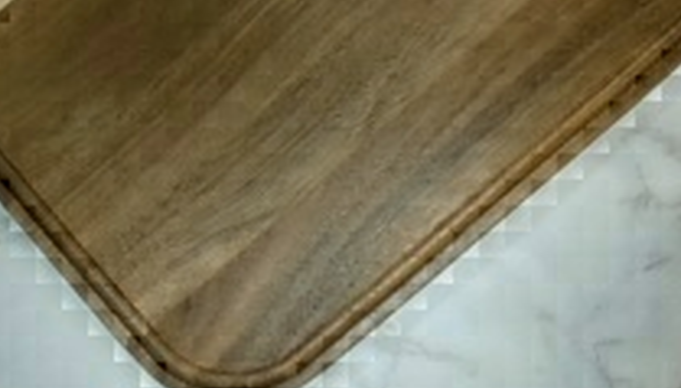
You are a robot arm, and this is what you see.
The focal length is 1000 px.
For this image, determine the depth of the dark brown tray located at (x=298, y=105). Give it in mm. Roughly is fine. 451
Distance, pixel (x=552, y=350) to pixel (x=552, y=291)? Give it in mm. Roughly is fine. 26
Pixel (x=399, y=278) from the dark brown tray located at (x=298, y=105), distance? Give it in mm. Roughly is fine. 89
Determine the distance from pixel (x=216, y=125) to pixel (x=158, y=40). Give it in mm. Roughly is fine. 47
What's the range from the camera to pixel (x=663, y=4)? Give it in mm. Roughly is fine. 462
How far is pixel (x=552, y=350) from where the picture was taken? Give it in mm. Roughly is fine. 471
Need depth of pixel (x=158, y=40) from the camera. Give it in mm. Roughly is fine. 449
